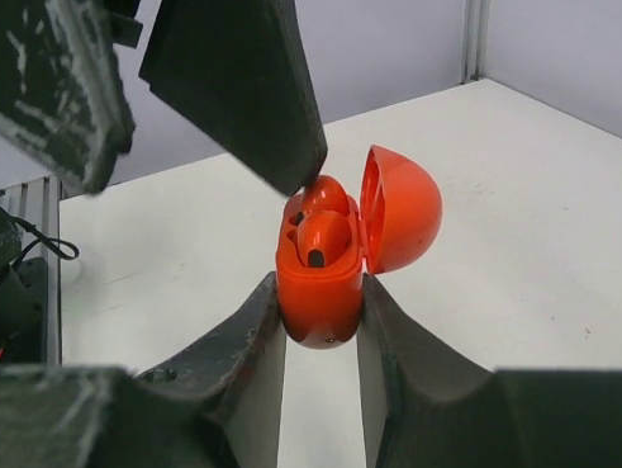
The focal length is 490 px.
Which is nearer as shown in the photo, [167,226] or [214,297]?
[214,297]

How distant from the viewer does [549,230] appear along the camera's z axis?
1.651 feet

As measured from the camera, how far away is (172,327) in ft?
1.498

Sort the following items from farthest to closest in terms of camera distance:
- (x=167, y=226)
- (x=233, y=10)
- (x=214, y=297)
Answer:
(x=167, y=226) → (x=214, y=297) → (x=233, y=10)

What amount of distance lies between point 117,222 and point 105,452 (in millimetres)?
611

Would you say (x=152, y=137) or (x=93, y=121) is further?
(x=152, y=137)

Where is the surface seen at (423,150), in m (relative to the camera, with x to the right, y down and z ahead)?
(0.153, -0.114, 0.664)

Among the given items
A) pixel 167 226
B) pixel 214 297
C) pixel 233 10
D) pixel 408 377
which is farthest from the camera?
pixel 167 226

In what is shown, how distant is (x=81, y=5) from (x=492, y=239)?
1.587 ft

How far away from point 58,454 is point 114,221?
2.029 feet

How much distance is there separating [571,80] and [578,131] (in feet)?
0.313

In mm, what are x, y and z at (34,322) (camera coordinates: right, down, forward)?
(-261, 84, 473)

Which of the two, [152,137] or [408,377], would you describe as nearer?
[408,377]

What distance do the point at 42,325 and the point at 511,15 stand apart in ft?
2.565

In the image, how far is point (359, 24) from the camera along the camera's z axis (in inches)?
30.82

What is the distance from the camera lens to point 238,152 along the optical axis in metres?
0.137

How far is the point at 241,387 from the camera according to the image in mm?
72

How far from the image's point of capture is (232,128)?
137 millimetres

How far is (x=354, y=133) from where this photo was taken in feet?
2.373

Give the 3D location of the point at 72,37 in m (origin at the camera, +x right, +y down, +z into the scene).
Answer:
(-0.036, -0.029, 0.074)

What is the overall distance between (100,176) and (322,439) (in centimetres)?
31.8

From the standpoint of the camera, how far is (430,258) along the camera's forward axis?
19.31 inches

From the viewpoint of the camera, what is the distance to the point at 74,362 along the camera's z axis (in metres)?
0.438
